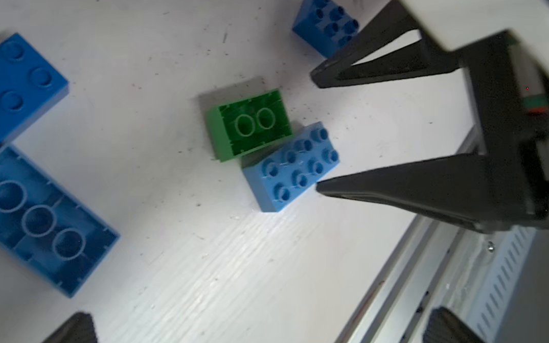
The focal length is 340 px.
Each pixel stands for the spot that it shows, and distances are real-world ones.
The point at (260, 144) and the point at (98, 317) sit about 4.9 inches from each other.
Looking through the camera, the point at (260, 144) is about 8.6 inches away.
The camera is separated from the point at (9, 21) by 6.5 inches.
